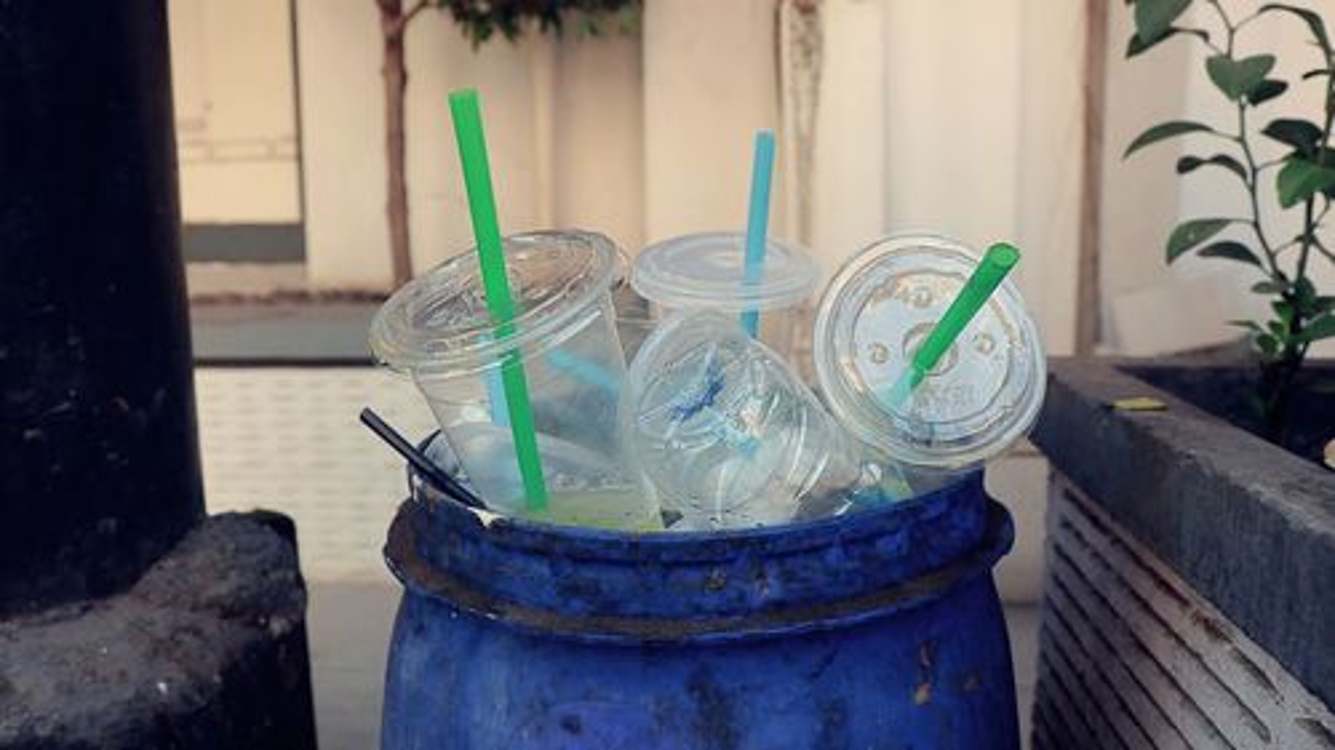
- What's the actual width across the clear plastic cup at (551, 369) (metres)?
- 0.084 metres.
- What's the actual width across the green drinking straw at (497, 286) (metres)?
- 0.009 metres.
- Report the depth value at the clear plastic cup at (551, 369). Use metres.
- 0.947 metres.
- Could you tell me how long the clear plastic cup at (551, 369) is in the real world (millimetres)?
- 132 millimetres.
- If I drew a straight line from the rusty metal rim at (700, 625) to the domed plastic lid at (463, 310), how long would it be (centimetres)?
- 18.4 centimetres.
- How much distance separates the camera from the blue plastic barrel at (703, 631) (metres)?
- 0.873 metres.
